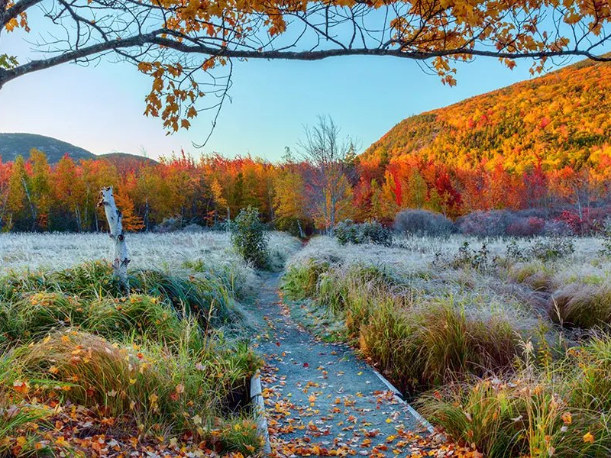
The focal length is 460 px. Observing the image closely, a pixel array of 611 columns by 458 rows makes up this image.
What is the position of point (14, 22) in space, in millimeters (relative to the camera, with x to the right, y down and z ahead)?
(-2713, -1926, 4183)

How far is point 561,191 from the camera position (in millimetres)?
47530

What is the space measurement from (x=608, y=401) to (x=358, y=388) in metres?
2.12

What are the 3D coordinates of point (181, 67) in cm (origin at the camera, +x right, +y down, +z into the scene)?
(-93, -120, 340)

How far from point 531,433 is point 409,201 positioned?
138 ft

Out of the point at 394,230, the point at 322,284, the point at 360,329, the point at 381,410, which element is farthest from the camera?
the point at 394,230

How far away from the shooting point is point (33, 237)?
21864 mm

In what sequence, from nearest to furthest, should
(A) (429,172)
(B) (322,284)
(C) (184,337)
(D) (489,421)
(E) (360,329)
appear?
1. (D) (489,421)
2. (C) (184,337)
3. (E) (360,329)
4. (B) (322,284)
5. (A) (429,172)

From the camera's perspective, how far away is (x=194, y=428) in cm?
328

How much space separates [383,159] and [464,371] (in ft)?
206

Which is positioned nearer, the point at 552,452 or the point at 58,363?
the point at 552,452

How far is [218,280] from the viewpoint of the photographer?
8.69 metres

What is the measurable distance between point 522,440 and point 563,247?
1204cm

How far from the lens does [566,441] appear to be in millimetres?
2960

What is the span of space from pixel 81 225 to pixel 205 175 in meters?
14.5

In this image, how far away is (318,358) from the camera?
5.83 m

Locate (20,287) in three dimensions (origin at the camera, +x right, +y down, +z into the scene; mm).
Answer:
(-3867, 791, 6078)

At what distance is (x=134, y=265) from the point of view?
8047mm

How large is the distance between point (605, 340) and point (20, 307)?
6528 millimetres

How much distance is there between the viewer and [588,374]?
3.54 meters

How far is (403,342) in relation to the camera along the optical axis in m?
5.33

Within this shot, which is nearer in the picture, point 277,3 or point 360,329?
point 277,3

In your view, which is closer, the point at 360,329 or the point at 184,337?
the point at 184,337
